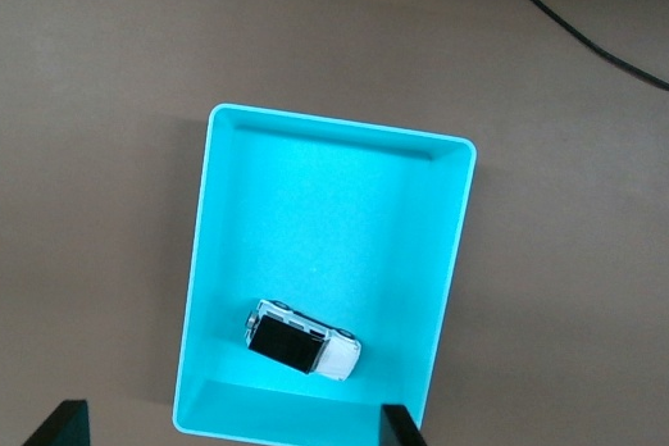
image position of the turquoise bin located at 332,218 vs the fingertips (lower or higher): higher
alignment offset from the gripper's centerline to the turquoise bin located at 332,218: 7.5 cm right / 3.7 cm up
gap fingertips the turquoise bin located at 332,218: 34.3 cm
